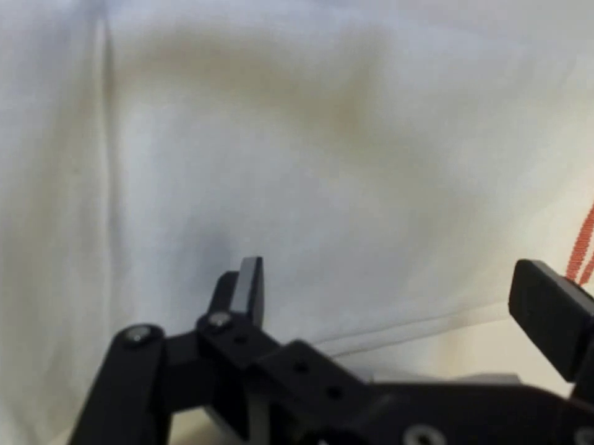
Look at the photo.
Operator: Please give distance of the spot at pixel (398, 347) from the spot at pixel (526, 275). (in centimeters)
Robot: 9.6
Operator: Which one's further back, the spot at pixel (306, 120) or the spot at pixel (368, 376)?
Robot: spot at pixel (368, 376)
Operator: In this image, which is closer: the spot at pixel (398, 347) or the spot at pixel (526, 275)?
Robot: spot at pixel (526, 275)
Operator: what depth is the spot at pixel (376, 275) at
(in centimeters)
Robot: 20.6
